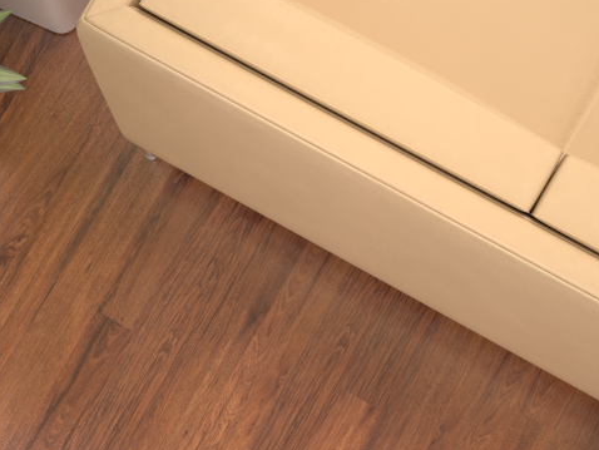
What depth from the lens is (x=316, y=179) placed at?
214 centimetres

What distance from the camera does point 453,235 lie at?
2.01 metres

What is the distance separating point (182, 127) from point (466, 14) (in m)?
0.67

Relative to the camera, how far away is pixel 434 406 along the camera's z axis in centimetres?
267

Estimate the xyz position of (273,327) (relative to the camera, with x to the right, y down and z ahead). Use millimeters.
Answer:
(-63, 253, 2732)

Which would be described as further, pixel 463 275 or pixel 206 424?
pixel 206 424

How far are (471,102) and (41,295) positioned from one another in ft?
4.20

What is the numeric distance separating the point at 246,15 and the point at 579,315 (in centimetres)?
80

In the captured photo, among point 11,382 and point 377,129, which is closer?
point 377,129

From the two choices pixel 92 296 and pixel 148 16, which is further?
pixel 92 296

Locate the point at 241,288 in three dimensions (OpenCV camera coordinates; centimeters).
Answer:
(-14, 16, 276)

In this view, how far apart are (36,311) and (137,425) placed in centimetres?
39

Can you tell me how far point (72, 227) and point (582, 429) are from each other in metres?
1.36

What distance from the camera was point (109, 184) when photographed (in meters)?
2.84

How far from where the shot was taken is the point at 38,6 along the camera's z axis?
9.24 ft

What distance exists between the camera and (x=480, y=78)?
246 cm

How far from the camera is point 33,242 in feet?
9.18

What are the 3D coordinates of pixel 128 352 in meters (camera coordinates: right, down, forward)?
(-0.42, 0.31, 2.72)

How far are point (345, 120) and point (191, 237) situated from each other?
34.3 inches

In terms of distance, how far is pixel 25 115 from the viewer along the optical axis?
2889 mm

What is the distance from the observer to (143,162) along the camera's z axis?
2.85 metres

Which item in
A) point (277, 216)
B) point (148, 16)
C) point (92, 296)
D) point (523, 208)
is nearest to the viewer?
point (523, 208)

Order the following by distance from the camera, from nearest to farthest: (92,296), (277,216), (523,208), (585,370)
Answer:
(523,208)
(585,370)
(277,216)
(92,296)
